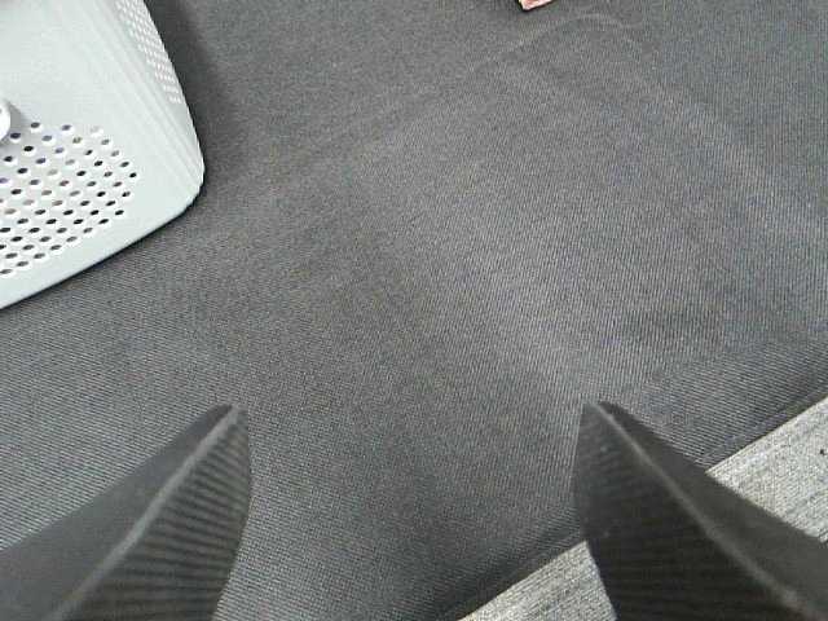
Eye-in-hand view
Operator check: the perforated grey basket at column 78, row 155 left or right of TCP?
From what I can see, left.

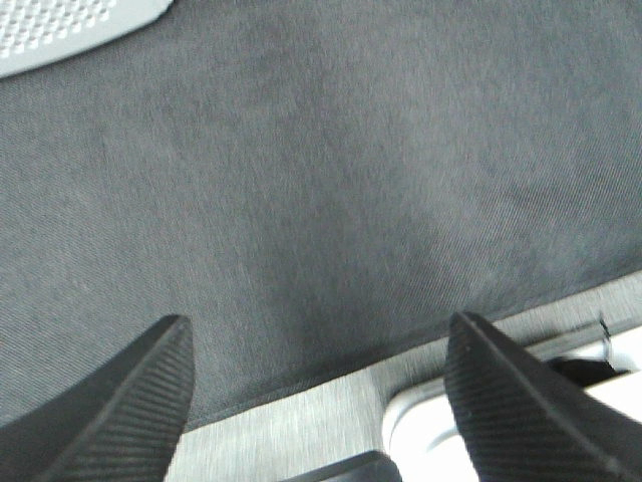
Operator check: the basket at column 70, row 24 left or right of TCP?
From what I can see, left.

